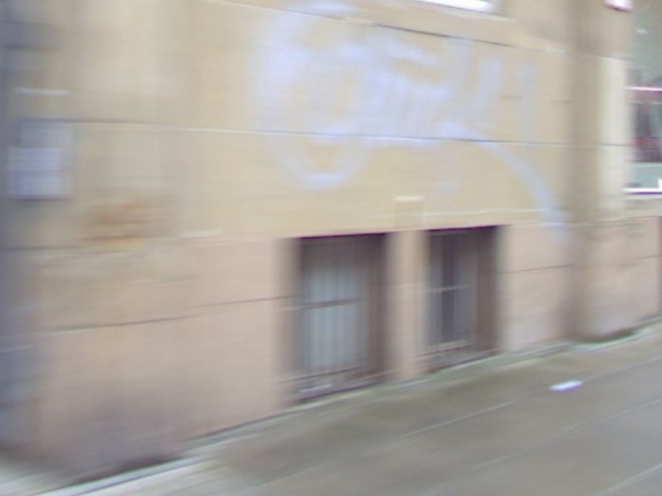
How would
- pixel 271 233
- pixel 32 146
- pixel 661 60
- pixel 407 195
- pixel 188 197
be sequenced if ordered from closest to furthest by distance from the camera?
pixel 32 146, pixel 188 197, pixel 271 233, pixel 407 195, pixel 661 60

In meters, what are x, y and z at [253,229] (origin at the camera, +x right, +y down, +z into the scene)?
(-0.40, -0.09, 5.10)

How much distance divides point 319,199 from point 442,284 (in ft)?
5.34

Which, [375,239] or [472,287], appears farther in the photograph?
[472,287]

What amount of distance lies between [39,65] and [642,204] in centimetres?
549

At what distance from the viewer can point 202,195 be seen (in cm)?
480

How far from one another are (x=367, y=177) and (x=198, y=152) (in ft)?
4.23

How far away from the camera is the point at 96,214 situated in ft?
13.6

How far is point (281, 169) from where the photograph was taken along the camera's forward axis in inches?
205

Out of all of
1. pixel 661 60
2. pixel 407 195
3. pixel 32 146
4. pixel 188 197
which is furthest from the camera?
pixel 661 60

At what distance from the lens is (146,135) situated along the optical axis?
169 inches

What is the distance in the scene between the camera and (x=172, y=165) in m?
4.48

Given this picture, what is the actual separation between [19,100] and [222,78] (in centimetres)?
104

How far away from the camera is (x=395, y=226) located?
5953 millimetres

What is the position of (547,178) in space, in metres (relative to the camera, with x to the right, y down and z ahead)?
(1.47, -0.48, 7.18)

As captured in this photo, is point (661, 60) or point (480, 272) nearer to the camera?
point (480, 272)

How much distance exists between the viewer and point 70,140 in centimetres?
407

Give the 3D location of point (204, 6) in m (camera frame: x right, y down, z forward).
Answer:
(-0.61, -1.12, 4.72)

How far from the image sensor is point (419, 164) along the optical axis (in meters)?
6.10

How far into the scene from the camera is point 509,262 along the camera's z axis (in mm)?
6885

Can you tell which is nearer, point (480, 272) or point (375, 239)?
point (375, 239)

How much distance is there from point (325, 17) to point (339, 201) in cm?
97

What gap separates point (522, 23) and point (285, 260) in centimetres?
227
